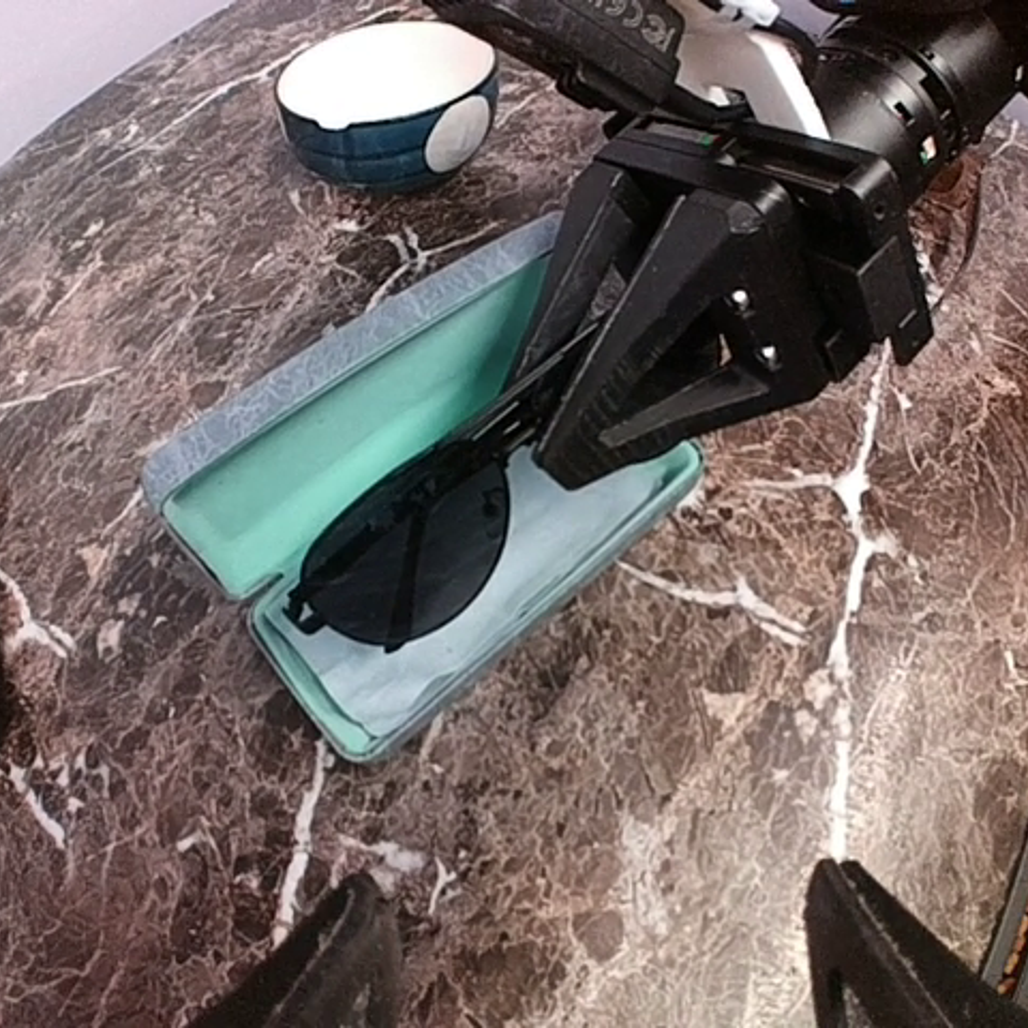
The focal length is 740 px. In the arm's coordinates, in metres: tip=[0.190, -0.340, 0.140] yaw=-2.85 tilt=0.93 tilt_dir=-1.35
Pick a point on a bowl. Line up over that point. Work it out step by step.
Bowl: at (388, 106)
Where the gripper would land: (564, 898)
Error right in the image: about -0.085 m
Error up in the image: about 0.301 m
Image right, in the arm's axes = (cos(yaw), sin(yaw)) = (cos(-2.85), sin(-2.85)) = (-0.958, -0.287)
Image up, in the arm's axes = (-sin(yaw), cos(yaw)) = (0.287, -0.958)
Move = error right * image right + error up * image up = -0.085 * (-0.958, -0.287) + 0.301 * (0.287, -0.958) = (0.168, -0.264) m
Goal = tip + move = (0.190, -0.340) + (0.168, -0.264) = (0.358, -0.604) m
Distance to move = sqrt(0.168^2 + (-0.264)^2) = 0.313 m
Lined up already (within 0.02 m)? 0.313 >= 0.02, so no
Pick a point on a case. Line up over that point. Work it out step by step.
Case: at (251, 482)
Where the gripper would land: (564, 898)
Error right in the image: about -0.092 m
Error up in the image: about 0.107 m
Image right, in the arm's axes = (cos(yaw), sin(yaw)) = (cos(-2.85), sin(-2.85)) = (-0.958, -0.287)
Image up, in the arm's axes = (-sin(yaw), cos(yaw)) = (0.287, -0.958)
Move = error right * image right + error up * image up = -0.092 * (-0.958, -0.287) + 0.107 * (0.287, -0.958) = (0.119, -0.076) m
Goal = tip + move = (0.190, -0.340) + (0.119, -0.076) = (0.309, -0.416) m
Distance to move = sqrt(0.119^2 + (-0.076)^2) = 0.141 m
Lined up already (within 0.02 m)? 0.141 >= 0.02, so no
